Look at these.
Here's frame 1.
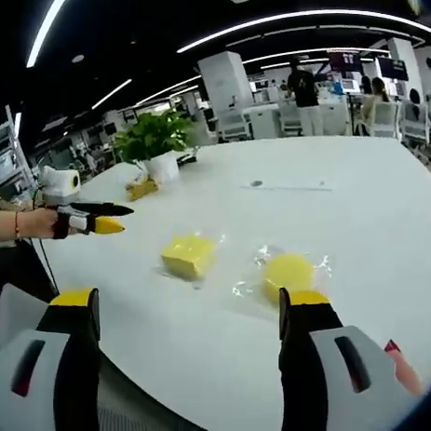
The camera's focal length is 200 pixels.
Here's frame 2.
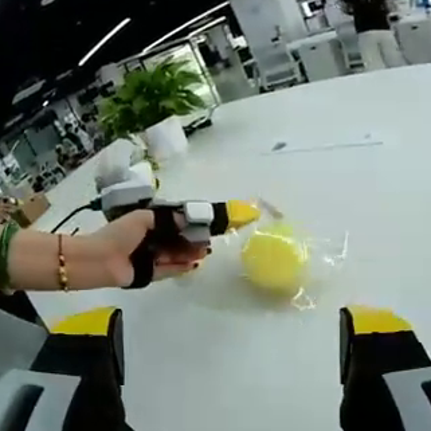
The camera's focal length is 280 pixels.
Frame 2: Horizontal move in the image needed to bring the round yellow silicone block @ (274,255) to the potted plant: left.
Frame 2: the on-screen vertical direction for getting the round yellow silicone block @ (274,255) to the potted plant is up
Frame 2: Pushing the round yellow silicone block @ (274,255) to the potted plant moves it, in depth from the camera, farther
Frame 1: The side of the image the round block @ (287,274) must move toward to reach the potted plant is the left.
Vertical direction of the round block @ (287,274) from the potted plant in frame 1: down
